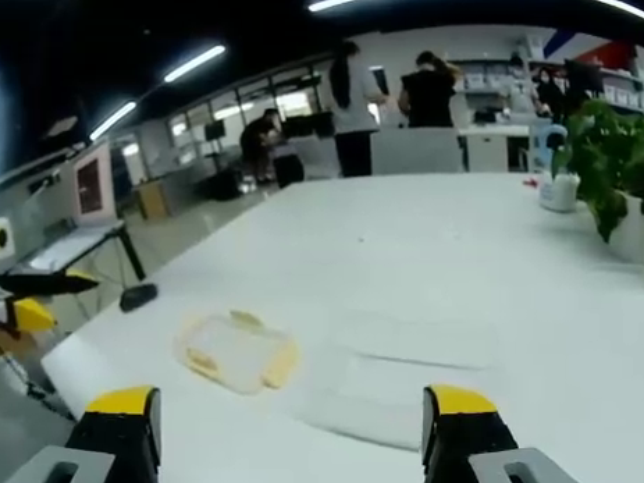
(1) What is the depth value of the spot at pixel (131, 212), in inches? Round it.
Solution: Roughly 175 inches from the viewpoint.
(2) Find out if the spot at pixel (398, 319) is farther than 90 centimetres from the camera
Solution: no
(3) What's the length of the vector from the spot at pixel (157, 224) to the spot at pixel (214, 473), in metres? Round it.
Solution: ~4.82 metres
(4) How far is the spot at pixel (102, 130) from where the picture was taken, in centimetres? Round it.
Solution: The spot at pixel (102, 130) sits about 396 centimetres away.
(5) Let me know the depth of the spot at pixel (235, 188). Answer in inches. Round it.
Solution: Depth: 186 inches.
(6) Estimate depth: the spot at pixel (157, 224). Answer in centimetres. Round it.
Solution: About 426 centimetres from the camera.
